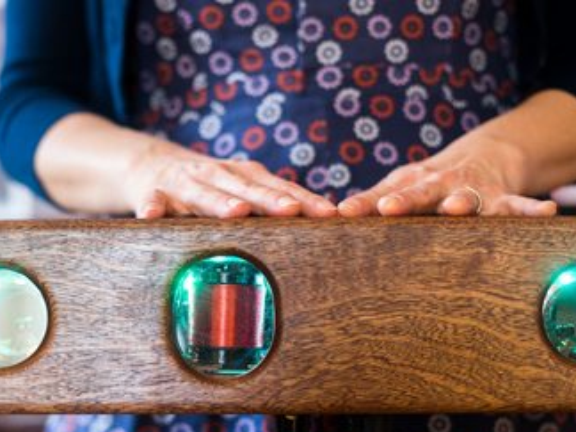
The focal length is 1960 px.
Question: distance camera pixel (144,256)
Answer: Roughly 1.24 m.

Question: Please identify which of pixel (20,15) and the teal glass lens near (223,315) is nearest the camera.
Answer: The teal glass lens near (223,315).

Question: Need depth of pixel (326,112) from the camera.
Answer: Roughly 1.64 m.

Question: Give me the depth of pixel (136,392).
Answer: Roughly 1.25 m.

